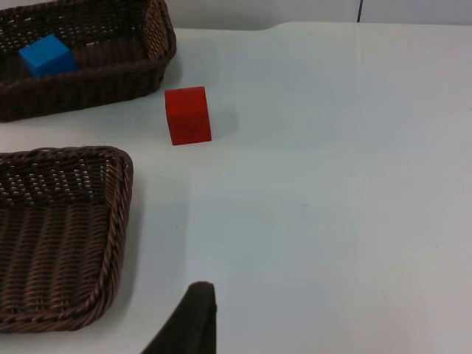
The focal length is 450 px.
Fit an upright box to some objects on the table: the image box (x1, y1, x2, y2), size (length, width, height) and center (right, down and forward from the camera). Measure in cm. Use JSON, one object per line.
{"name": "red cube", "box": [165, 87, 212, 145], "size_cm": [4.8, 4.7, 4.9], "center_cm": [-5.8, -7.2, 55.5]}

